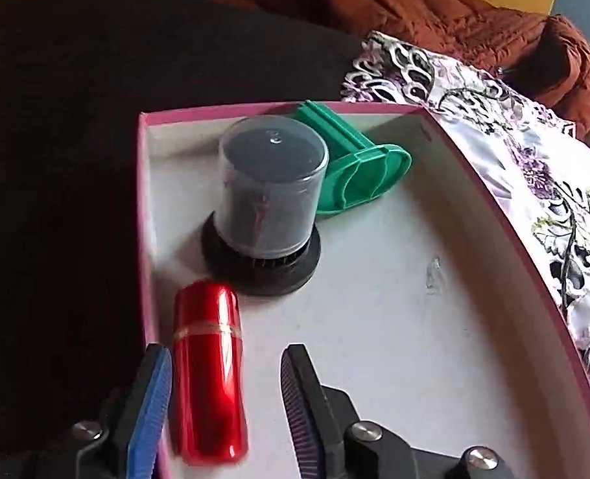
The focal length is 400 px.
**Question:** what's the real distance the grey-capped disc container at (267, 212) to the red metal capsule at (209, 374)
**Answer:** about 63 mm

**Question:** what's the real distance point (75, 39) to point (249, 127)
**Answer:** about 285 mm

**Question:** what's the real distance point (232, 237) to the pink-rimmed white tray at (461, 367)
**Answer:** about 126 mm

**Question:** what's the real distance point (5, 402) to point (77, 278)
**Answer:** about 69 mm

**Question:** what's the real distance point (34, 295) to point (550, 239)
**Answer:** about 341 mm

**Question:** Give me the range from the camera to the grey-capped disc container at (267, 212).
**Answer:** about 149 mm

